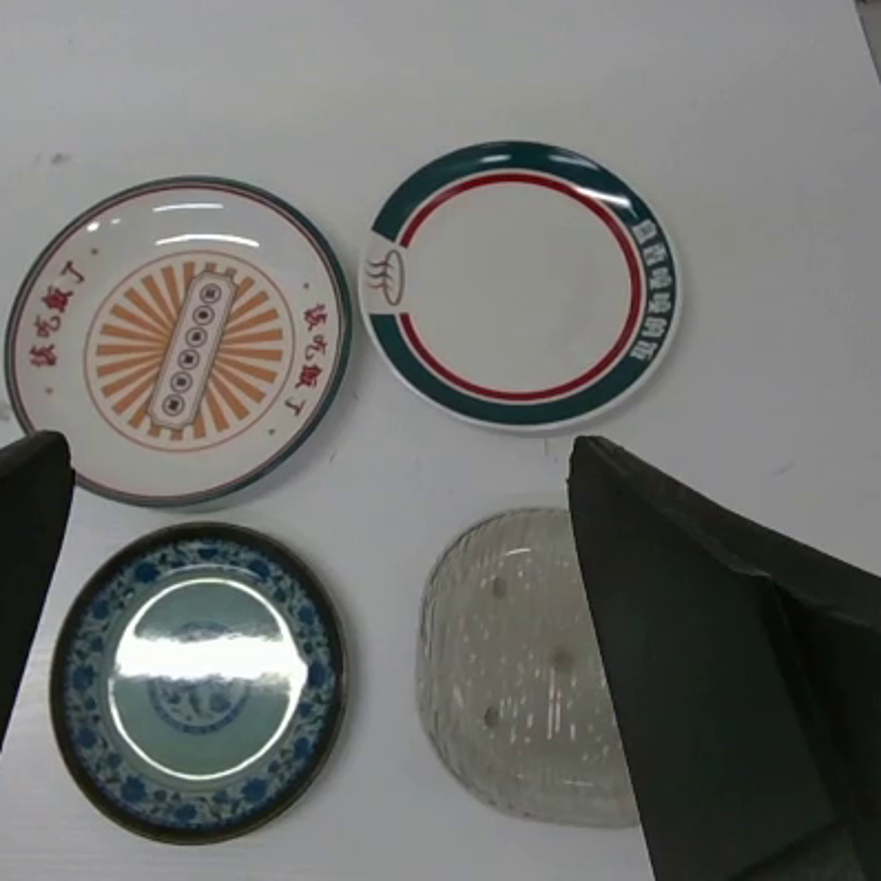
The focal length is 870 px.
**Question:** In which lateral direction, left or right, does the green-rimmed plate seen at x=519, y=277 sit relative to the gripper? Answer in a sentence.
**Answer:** Measured against the claw, the green-rimmed plate seen at x=519, y=277 lies right.

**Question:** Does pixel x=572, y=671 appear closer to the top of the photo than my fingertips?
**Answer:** No.

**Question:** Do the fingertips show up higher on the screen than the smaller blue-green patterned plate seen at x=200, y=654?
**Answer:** Yes.

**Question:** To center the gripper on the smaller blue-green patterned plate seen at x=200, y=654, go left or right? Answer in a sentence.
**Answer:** Measured against the claw, the smaller blue-green patterned plate seen at x=200, y=654 lies left.

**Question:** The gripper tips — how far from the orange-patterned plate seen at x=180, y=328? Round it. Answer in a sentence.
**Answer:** From the end effector fingertips to the orange-patterned plate seen at x=180, y=328 it is 38 centimetres.

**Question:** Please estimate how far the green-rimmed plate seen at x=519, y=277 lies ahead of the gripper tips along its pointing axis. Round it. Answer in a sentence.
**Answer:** For the fingertips to be even with the green-rimmed plate seen at x=519, y=277, the arm must advance 27 centimetres.

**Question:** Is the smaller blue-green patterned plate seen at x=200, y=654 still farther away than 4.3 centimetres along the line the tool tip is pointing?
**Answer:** Yes

